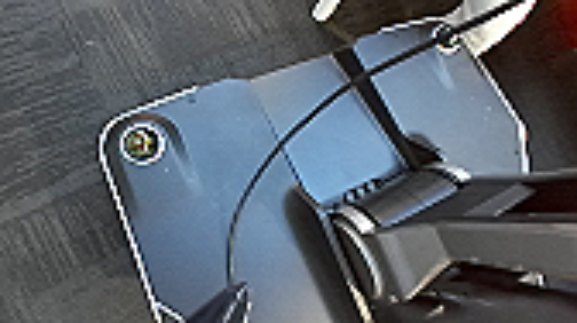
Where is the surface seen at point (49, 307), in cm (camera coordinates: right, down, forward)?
(-42.4, 24.9, 55.2)

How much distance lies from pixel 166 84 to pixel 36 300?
47.5 cm

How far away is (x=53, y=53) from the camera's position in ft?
2.057

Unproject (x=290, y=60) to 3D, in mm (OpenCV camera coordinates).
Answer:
(13, -257, 719)

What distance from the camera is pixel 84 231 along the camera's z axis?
0.584m

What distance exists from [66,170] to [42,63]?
8.96 inches

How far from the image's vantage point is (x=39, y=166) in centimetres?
58.8

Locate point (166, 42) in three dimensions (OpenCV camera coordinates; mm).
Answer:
(-259, -279, 674)

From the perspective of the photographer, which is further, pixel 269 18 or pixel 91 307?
pixel 269 18

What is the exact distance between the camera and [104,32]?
654mm

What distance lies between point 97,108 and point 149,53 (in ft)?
0.522

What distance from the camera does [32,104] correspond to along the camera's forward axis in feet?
1.980

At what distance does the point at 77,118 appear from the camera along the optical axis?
0.615m

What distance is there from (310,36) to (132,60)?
0.407 metres

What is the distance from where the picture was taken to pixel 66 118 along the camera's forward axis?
61.1 centimetres

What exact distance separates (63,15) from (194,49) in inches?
10.75

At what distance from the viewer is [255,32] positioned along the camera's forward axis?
71.5 cm

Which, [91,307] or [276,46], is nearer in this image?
[91,307]

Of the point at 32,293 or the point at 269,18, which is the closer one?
the point at 32,293

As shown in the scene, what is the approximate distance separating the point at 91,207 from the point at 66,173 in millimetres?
82

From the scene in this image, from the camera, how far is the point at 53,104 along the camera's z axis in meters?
0.611
